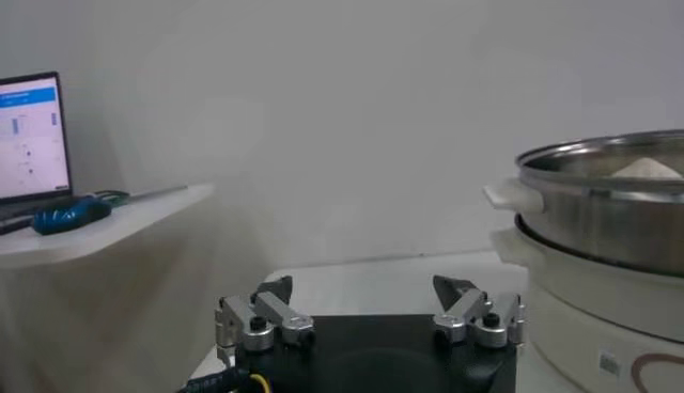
Which one is less deep in the scene, the spot at pixel (14, 248) or the laptop screen @ (31, 139)? Tell me briefly.

The spot at pixel (14, 248).

Which one is less deep in the scene, the spot at pixel (343, 254) or the spot at pixel (73, 335)? Tell me briefly.

The spot at pixel (343, 254).

Which one is less deep in the scene, the spot at pixel (600, 329) or the spot at pixel (198, 71)? Tell me briefly.

The spot at pixel (600, 329).

Tell me how far into the scene the spot at pixel (425, 235) sits, measured from the camera. Give it in centimetres. Tell me briefly.

Looks like 71.5 centimeters.

Checking: how far is the spot at pixel (49, 95) from my camera right now in centimetres? Tell me briefly.

67.6 centimeters or so.

Can you estimate how far the spot at pixel (49, 95) is from the spot at pixel (198, 71) in centimetres? Tell me briefly.

About 28.7 centimeters apart.

